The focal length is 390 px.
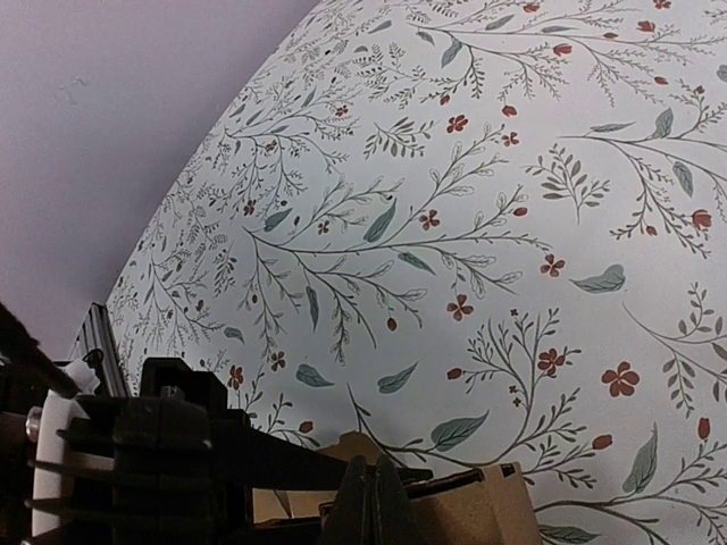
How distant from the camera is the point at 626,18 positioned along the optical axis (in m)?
0.21

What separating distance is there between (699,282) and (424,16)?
353mm

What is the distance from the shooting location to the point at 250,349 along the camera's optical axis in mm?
282

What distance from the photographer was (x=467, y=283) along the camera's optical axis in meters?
0.21

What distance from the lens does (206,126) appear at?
21.55 inches

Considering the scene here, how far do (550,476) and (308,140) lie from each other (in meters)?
0.33

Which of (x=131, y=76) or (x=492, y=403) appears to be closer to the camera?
(x=492, y=403)

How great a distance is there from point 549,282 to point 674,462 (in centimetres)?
11.0

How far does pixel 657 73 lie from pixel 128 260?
2.099 ft

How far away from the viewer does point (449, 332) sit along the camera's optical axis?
0.20 metres

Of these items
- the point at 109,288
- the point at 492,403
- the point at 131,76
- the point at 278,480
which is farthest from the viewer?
the point at 109,288

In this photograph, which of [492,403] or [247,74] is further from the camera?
[247,74]

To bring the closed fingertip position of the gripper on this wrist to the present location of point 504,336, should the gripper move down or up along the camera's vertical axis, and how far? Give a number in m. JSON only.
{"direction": "up", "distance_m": 0.019}

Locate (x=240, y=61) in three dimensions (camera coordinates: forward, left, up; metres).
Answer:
(0.536, 0.199, 0.332)

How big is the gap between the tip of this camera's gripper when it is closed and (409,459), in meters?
0.10

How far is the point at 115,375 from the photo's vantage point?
399mm

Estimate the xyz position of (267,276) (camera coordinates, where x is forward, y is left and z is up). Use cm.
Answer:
(30.4, 7.8, -0.5)

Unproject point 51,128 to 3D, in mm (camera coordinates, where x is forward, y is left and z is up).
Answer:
(391, 436, 197)

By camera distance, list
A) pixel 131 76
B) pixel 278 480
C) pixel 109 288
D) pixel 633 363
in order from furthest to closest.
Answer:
pixel 109 288 → pixel 131 76 → pixel 633 363 → pixel 278 480

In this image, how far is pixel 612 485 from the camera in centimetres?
12.8

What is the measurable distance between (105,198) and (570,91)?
1.955 feet

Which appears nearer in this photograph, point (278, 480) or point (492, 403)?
point (278, 480)

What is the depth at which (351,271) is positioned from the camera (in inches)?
10.12

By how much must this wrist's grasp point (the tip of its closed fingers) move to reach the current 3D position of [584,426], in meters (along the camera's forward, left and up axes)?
(0.053, -0.098, -0.018)

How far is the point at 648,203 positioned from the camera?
0.17 meters

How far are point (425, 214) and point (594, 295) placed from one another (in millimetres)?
116

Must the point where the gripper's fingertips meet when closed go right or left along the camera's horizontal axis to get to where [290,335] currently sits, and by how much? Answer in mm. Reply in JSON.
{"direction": "left", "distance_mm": 53}
